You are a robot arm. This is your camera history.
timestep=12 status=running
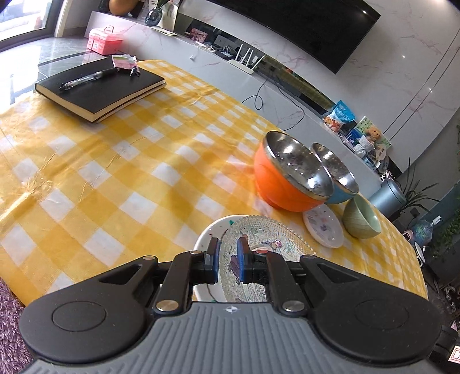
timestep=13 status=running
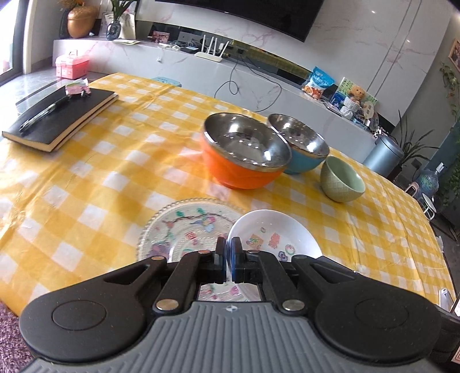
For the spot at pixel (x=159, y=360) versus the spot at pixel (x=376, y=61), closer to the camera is the spot at pixel (x=159, y=360).
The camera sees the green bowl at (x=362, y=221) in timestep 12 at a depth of 324 millimeters.
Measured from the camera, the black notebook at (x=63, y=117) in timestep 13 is 248 millimeters away.
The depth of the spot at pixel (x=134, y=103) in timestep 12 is 293 millimeters.
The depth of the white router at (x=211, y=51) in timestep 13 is 1349 millimeters.
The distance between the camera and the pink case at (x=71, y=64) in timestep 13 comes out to 1067 millimeters.
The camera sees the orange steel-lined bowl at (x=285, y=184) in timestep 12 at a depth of 242 millimeters.
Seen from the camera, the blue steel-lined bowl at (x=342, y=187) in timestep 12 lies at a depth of 316 millimeters.
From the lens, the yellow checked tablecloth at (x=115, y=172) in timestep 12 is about 199 millimeters away.
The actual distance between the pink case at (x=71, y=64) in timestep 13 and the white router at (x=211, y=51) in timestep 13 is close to 1095 millimeters.
